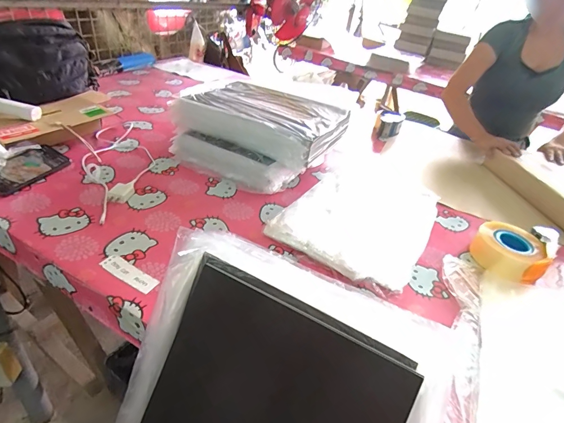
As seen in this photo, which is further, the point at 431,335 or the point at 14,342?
the point at 14,342

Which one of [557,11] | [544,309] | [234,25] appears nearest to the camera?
[544,309]

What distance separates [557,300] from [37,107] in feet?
3.827

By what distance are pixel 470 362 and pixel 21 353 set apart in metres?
1.061

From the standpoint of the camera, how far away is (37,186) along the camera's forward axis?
697 millimetres

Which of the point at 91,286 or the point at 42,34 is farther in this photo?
the point at 42,34

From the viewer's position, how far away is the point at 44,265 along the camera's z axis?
56.9cm

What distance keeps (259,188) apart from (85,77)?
60.0cm

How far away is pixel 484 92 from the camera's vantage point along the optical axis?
48.35 inches

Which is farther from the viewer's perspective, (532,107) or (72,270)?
(532,107)

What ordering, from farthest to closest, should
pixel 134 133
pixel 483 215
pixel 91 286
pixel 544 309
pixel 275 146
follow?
pixel 134 133
pixel 483 215
pixel 275 146
pixel 544 309
pixel 91 286

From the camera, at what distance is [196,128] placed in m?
0.838

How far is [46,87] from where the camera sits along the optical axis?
2.709 ft

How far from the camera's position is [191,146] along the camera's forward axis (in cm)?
85.1

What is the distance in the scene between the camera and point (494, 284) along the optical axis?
2.093ft

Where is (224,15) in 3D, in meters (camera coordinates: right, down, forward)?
(-0.328, -1.124, 1.950)

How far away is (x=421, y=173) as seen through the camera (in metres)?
1.066

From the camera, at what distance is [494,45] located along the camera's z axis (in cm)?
114.3

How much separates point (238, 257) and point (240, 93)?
66.3 centimetres

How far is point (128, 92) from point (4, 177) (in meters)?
0.663

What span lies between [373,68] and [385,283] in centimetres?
190.4

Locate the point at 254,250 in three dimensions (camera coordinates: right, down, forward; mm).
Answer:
(-35, 49, 427)

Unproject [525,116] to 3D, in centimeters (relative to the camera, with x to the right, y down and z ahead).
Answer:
(88.3, -34.5, 123.2)
